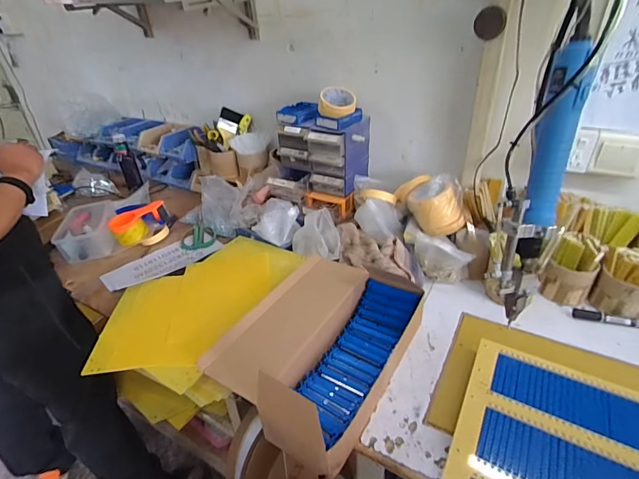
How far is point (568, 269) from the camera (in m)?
0.777
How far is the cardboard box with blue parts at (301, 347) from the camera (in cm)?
66.5
